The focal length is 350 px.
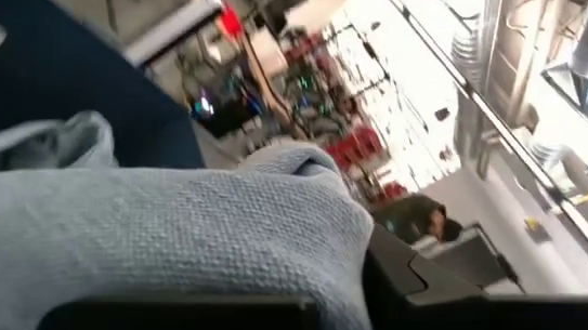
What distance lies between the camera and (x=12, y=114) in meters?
0.354

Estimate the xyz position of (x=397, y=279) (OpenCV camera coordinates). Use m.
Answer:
(0.019, 0.021, 0.062)

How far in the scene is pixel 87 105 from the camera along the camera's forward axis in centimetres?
38.8

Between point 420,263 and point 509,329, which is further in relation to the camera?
point 420,263

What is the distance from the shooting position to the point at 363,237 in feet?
0.245

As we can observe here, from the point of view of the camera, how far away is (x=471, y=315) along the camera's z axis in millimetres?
40

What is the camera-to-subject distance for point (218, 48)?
3145mm

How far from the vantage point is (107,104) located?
0.394 metres

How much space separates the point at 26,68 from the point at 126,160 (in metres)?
0.146

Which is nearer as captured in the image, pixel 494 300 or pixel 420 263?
pixel 494 300

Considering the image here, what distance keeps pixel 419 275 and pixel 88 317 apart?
0.171ft

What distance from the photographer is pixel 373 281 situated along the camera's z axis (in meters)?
0.073

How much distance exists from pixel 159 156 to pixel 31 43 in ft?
0.566

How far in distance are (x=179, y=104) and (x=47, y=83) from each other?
0.468ft

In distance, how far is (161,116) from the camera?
1.467 feet

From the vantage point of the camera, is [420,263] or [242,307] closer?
[242,307]

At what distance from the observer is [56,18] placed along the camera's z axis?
1.085 ft

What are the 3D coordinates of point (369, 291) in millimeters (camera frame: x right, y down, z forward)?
(16, 27, 74)

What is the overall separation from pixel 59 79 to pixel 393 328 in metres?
0.409

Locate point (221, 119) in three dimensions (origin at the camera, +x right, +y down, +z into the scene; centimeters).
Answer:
(-56.1, -35.1, 272.1)
